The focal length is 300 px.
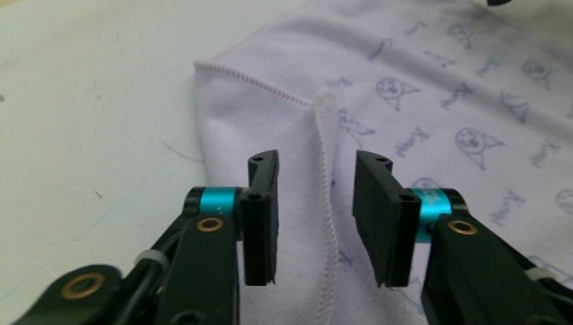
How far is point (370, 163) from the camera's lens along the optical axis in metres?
0.097

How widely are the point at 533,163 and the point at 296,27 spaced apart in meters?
0.186

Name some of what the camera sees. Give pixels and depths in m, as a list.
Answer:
- cloth (425,99): 0.202 m
- stitched hem (326,204): 0.146 m

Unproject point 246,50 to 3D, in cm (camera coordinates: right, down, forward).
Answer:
(-2.9, -8.0, 21.8)

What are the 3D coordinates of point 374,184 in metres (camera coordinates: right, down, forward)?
(0.026, 0.006, 0.088)

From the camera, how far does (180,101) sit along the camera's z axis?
0.625ft

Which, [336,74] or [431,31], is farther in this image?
[431,31]

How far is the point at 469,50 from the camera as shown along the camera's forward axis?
9.21 inches

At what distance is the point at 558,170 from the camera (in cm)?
17.8

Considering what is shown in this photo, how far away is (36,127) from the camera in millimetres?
175

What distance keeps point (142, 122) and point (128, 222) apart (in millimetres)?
63

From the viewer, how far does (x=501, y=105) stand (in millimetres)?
204

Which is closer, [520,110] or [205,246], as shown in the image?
[205,246]

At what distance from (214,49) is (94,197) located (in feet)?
0.418

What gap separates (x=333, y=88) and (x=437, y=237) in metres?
0.148

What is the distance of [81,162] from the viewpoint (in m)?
0.164

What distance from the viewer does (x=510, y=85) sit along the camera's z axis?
8.48 inches

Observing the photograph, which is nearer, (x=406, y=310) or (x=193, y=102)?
(x=406, y=310)
